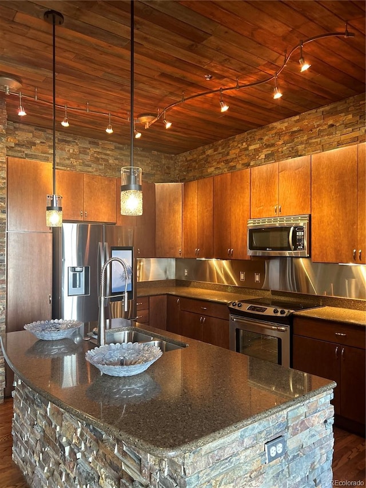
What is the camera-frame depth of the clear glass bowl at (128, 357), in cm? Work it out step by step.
Opposite edges: (85, 359), (161, 355)
Real size across the line of sight ≈ 37.8 cm
Size in the image = √((161 − 85)² + (359 − 355)²) = 76 px
Focal length ≈ 380 px
Distance = focal length × real size / size in the image = 380 × 37.8 / 76 = 189.0 cm
